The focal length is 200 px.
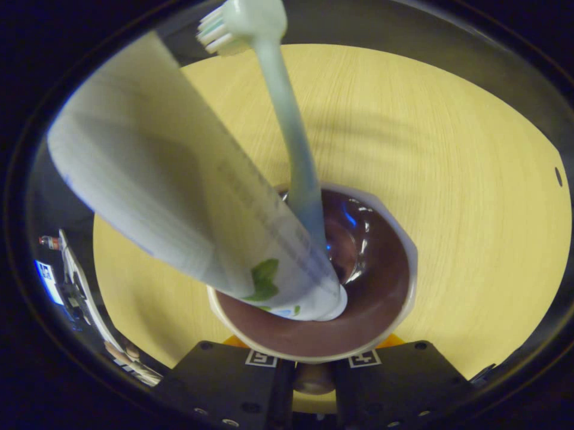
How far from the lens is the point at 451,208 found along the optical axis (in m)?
0.146

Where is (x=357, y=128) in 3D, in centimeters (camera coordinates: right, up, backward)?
(7.3, 10.9, -18.0)

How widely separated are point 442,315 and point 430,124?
26.0 cm

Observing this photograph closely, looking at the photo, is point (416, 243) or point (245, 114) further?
point (245, 114)

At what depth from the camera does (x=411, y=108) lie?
0.171m

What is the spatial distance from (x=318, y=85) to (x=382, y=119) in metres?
0.101

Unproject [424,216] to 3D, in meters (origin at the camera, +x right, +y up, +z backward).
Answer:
(0.133, -0.001, -0.152)

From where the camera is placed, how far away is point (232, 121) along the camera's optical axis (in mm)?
208

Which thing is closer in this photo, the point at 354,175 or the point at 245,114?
the point at 354,175

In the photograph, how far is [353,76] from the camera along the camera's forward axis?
0.192 metres

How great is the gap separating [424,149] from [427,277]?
0.517 ft

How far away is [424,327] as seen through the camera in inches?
5.12

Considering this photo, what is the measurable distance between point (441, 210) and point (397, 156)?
0.262 feet

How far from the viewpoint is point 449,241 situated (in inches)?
5.58

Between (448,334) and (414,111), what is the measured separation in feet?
1.044

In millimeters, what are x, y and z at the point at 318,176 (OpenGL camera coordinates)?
(30, 43, -181)

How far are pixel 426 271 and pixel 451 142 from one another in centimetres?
18.0

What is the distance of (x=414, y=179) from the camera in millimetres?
160

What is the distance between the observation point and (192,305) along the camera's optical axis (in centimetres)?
18.7

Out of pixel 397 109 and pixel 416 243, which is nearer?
pixel 416 243

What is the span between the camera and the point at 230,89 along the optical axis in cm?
22.2
